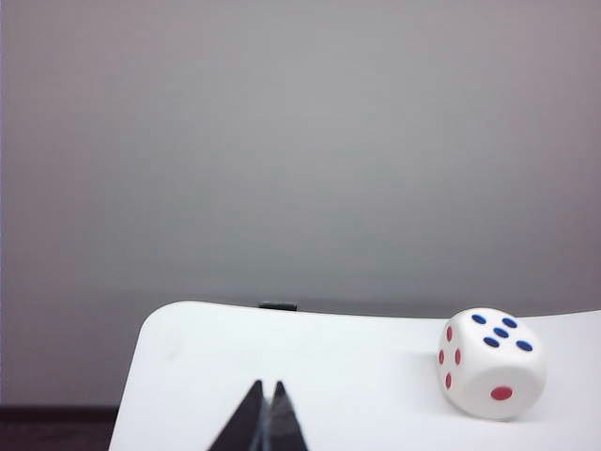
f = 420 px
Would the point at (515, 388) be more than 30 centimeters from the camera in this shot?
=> Yes
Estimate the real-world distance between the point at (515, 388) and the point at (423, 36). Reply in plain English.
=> approx 57.7 centimeters
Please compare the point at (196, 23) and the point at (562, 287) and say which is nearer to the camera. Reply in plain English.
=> the point at (196, 23)
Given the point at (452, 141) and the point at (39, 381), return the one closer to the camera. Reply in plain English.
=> That's the point at (452, 141).
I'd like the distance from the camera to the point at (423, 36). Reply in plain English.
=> Roughly 73.2 centimeters from the viewpoint.
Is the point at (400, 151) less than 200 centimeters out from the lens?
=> Yes
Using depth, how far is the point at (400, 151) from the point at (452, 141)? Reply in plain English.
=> Close to 10.2 centimeters.
